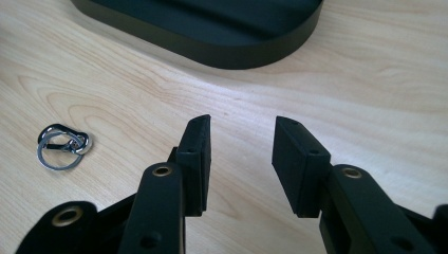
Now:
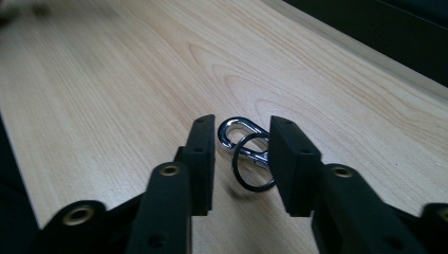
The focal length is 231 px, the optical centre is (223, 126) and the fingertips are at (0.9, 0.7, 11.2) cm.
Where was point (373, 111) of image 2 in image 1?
[144, 91]
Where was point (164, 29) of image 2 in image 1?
out of view
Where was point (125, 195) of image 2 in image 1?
out of view
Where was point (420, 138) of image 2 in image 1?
[169, 100]
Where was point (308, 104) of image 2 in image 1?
[103, 99]
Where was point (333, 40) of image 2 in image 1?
[123, 43]
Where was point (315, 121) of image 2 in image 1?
[107, 110]
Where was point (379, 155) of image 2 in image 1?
[144, 119]
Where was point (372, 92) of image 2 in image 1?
[144, 77]
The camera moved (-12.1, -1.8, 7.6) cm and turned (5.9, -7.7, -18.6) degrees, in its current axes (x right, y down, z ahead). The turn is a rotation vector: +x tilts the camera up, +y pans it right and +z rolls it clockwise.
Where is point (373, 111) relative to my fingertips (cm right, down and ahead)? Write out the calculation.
Same point in image 1: (144, 91)
Lens distortion: small
With the camera's turn undone = (144, 91) rotated by (-5.9, 7.7, 18.6) degrees = (188, 98)
Disparity in x = 188 - 373 = -185 px
Pixels from centre = 188 - 223 = -35 px
Depth = (focal length * move right - pixels from centre * move ahead) / disparity = (231 * (-12.1) - (-35) * 7.6) / (-185) = (-2795.1 - (-266)) / (-185) = -2529.1 / (-185) = 13.7 cm
Right of the camera = (x - centre x) * depth / focal length = (373 - 223) * 13.7 / 231 = 8.9 cm
Down from the camera = (y - centre y) * depth / focal length = (111 - 126) * 13.7 / 231 = -0.9 cm
Offset = (right, down, depth) - fingertips = (8.9, -0.9, 13.7) - (0.9, 0.7, 11.2) = (8.0, -1.6, 2.5) cm
Between the fingers? no
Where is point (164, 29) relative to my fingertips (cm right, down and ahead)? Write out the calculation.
Same point in image 1: out of view, so can't triangulate
Depth: about 19.2 cm
Right of the camera: about -5.0 cm
Down from the camera: about -8.2 cm
Offset = (right, down, depth) - fingertips = (-5.0, -8.2, 19.2) - (0.9, 0.7, 11.2) = (-5.9, -8.9, 8.0) cm
Between the fingers? no
